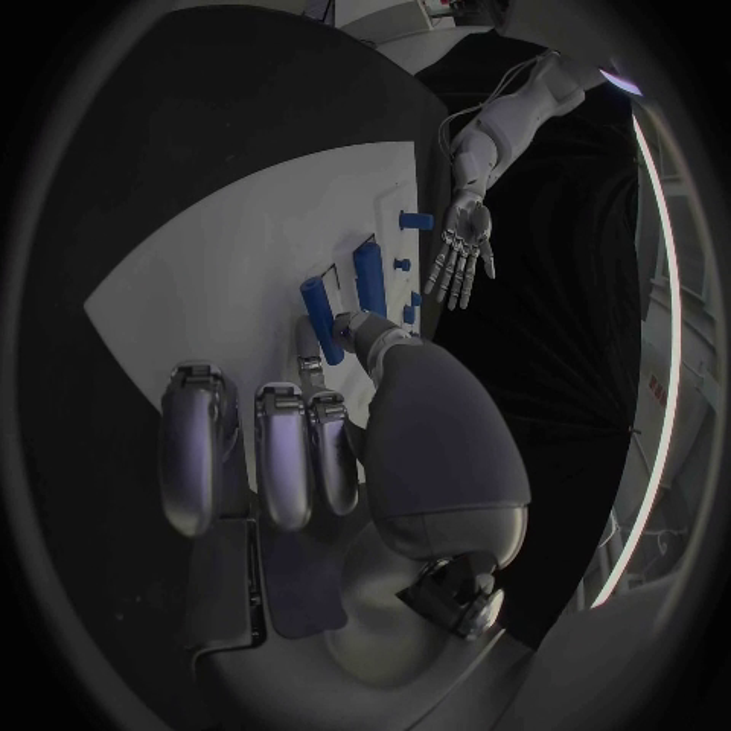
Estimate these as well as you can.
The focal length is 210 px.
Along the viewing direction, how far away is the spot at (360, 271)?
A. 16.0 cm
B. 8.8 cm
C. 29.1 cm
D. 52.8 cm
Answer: A
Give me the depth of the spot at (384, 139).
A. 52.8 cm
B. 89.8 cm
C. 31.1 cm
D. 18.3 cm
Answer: D
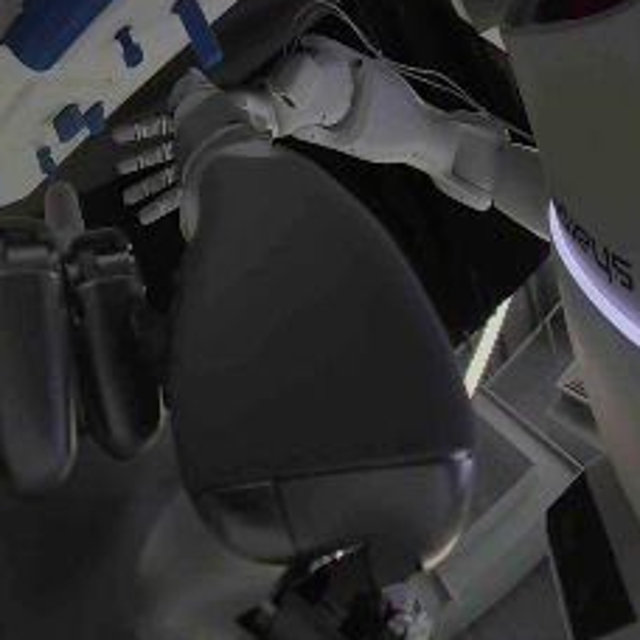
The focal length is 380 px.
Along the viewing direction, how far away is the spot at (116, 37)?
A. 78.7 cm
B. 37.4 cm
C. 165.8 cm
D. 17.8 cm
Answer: D
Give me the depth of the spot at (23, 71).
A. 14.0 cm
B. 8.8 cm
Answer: A
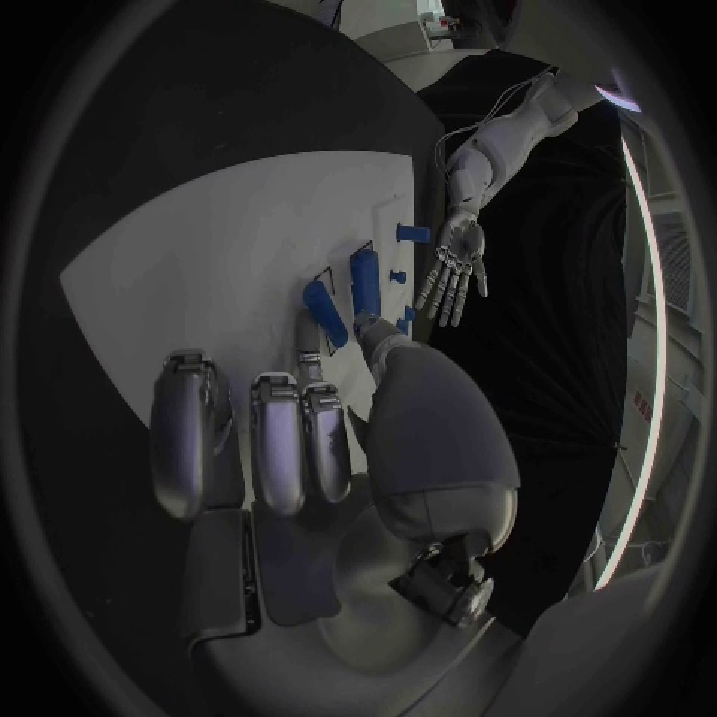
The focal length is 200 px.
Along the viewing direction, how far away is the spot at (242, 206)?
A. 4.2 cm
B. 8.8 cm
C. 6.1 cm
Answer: B
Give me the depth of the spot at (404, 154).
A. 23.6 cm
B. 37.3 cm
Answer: A
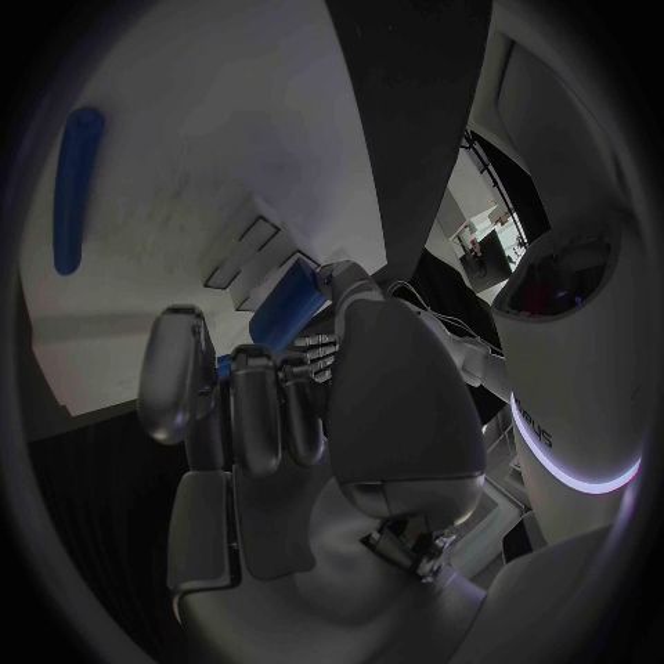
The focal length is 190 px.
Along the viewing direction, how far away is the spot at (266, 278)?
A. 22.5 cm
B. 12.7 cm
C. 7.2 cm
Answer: B
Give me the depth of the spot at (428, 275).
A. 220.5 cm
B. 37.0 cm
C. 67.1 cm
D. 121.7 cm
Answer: D
